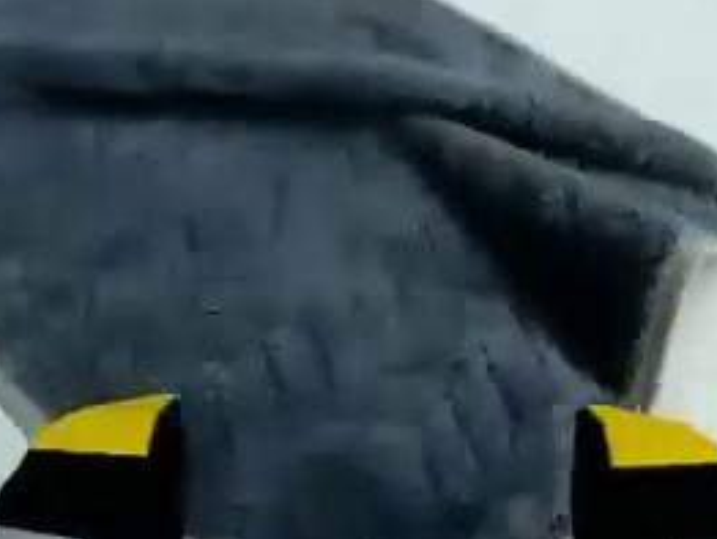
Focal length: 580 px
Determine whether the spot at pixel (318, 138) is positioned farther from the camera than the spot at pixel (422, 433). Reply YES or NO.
YES.
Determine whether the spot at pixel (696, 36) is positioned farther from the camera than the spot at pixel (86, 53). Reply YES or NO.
YES.
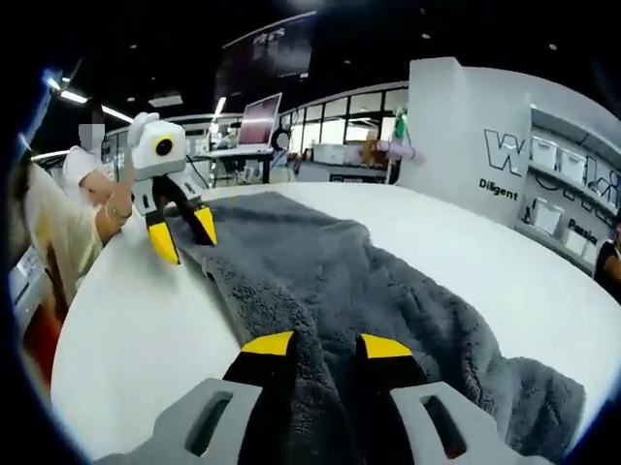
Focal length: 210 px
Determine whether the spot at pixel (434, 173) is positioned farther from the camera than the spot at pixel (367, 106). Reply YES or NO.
NO.
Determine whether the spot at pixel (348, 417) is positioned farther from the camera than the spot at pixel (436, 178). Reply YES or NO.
NO.
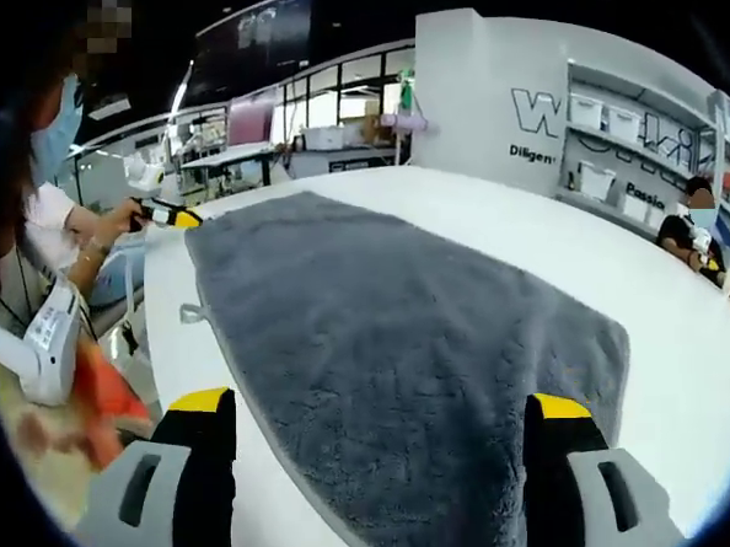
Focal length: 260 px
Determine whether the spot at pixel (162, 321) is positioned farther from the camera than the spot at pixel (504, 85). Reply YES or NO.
NO.
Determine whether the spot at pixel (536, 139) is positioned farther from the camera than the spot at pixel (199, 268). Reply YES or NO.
YES.
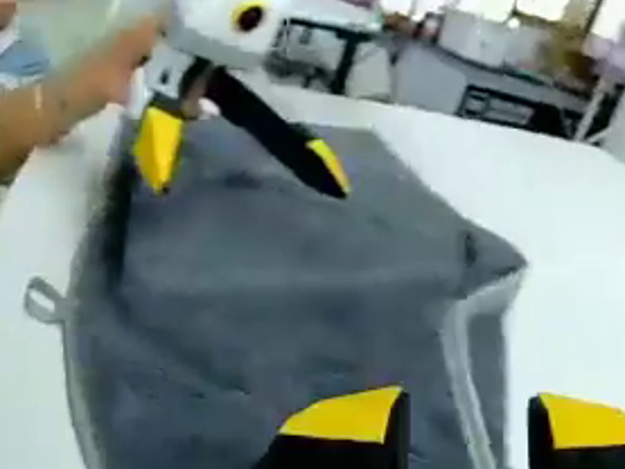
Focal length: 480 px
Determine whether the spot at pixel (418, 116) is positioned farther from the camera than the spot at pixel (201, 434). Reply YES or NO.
YES.
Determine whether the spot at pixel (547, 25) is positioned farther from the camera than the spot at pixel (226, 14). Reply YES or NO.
YES.
